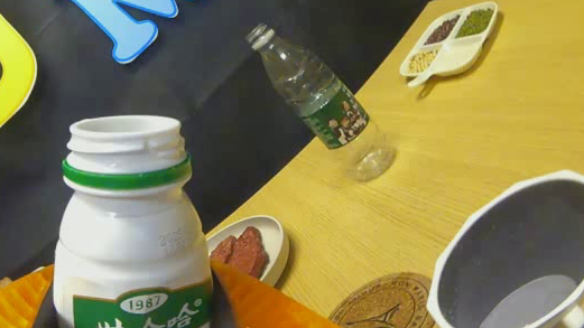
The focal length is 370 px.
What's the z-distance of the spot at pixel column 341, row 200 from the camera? Somewhere near 37 centimetres.
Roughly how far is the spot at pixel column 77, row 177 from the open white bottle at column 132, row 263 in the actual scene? That's roughly 3 centimetres.
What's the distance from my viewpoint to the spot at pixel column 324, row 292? The spot at pixel column 324, row 292 sits about 27 centimetres away.
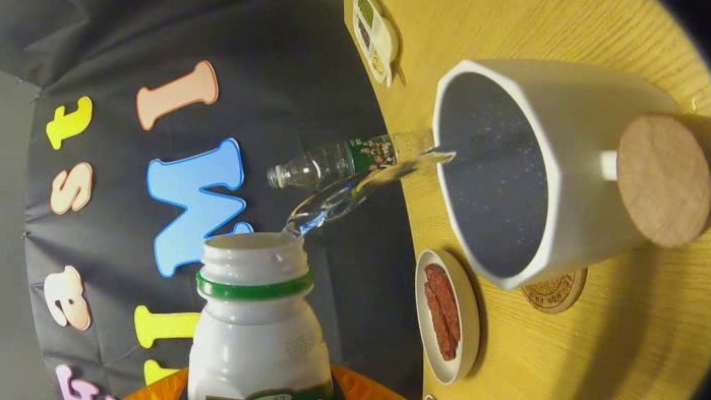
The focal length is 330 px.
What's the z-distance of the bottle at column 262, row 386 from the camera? Somewhere near 8 centimetres.
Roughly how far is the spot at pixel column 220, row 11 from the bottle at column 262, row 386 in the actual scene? That's roughly 109 centimetres.
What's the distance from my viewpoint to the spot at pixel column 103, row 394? The spot at pixel column 103, row 394 sits about 64 centimetres away.
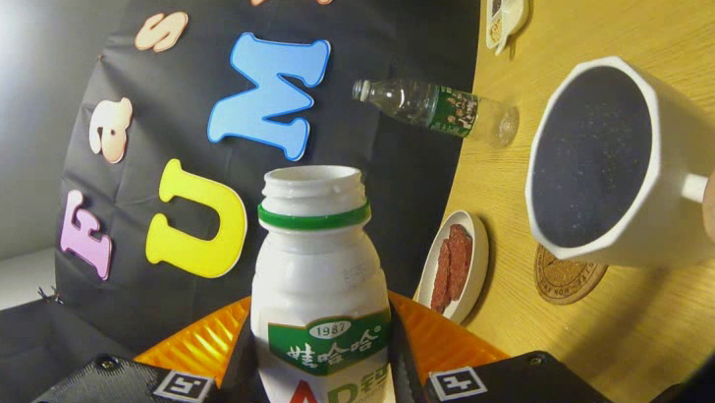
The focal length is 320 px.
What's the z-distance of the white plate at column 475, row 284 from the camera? Somewhere near 30 centimetres.
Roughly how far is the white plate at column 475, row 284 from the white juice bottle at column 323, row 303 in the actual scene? That's roughly 24 centimetres.
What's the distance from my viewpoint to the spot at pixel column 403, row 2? The spot at pixel column 403, row 2 sits about 66 centimetres away.
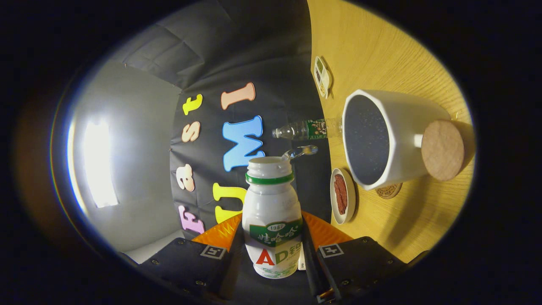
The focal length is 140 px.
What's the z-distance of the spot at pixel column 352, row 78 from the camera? Somewhere near 19 centimetres.
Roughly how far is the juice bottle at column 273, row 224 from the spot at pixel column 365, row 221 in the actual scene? That's roughly 22 centimetres.
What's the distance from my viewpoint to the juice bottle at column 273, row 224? The juice bottle at column 273, row 224 sits about 9 centimetres away.
